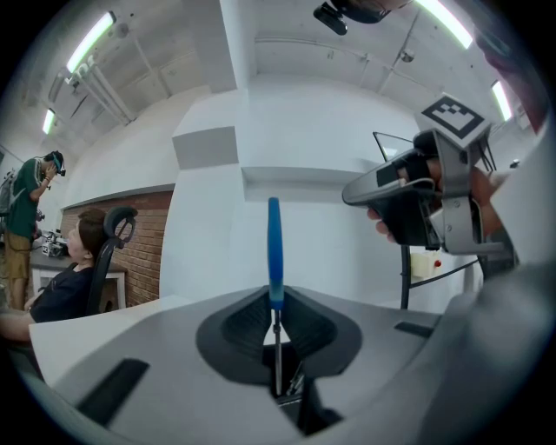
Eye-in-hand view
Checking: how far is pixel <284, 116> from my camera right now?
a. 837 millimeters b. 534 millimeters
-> a
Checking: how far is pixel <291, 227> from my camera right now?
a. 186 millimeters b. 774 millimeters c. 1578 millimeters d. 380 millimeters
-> b
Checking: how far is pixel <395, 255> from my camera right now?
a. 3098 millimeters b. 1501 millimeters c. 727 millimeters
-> c
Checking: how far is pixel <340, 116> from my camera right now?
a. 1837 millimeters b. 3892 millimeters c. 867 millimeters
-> c
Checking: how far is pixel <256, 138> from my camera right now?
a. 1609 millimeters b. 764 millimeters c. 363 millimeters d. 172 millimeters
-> b
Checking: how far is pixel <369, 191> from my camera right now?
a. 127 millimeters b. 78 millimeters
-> a
